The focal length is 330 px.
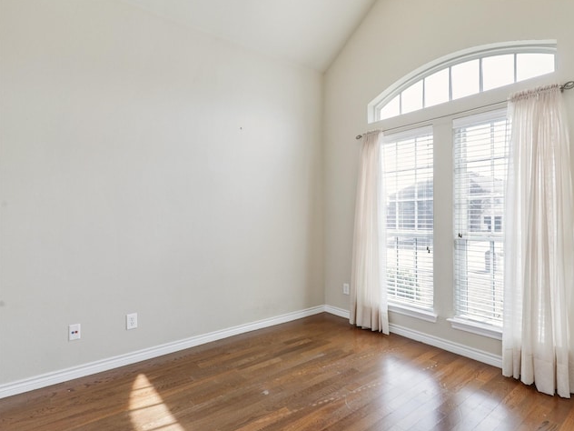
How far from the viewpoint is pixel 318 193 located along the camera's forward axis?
423 cm

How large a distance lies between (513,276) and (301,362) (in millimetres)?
1820

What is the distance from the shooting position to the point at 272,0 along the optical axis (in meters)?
3.22

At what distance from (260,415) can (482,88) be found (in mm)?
3117

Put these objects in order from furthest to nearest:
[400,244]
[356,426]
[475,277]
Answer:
[400,244] → [475,277] → [356,426]

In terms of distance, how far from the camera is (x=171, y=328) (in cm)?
306

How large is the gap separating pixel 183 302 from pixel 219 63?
7.87ft

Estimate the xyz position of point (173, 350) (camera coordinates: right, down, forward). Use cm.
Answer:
(-105, 125, 305)

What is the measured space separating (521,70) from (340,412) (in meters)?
2.94

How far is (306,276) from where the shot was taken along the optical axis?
4123 mm

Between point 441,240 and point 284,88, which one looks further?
point 284,88

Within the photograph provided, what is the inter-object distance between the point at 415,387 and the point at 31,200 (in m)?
3.10

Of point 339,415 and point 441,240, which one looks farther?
point 441,240

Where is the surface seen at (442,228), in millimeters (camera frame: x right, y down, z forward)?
(1457, 123, 3080)

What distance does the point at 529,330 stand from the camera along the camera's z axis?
2.41 meters

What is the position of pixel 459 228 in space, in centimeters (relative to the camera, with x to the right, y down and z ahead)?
(156, 12, 298)

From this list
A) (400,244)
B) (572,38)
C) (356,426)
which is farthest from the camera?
(400,244)

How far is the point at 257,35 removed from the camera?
3.48m

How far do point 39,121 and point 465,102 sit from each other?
11.3ft

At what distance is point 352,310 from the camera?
3.73 m

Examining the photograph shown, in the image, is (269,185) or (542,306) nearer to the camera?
(542,306)

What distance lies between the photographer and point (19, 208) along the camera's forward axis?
7.76ft

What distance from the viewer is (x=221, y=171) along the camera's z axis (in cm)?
337
